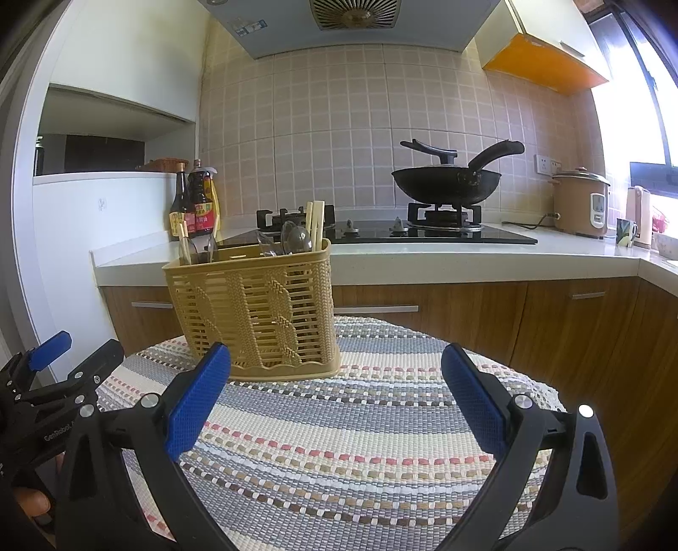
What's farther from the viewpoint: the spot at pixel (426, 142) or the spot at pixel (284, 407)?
the spot at pixel (426, 142)

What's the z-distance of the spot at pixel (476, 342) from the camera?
about 17.4 inches

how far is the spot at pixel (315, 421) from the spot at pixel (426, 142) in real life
about 38.4 inches

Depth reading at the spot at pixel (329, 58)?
about 30.8 inches

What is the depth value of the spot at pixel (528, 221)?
about 34.9 inches

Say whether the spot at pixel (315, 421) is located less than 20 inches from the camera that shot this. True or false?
true

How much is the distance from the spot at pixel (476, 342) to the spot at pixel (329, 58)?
about 43.4 inches

